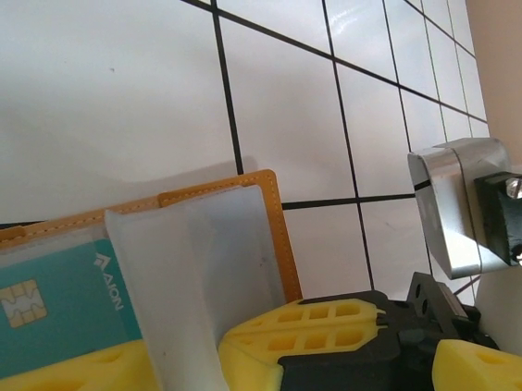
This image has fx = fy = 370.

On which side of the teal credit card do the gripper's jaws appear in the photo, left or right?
Right.
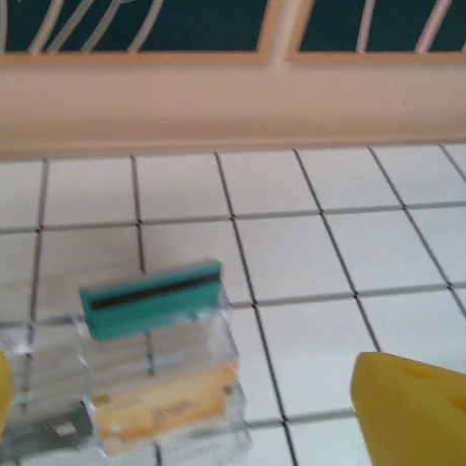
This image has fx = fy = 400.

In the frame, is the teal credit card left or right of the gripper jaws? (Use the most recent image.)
Left.
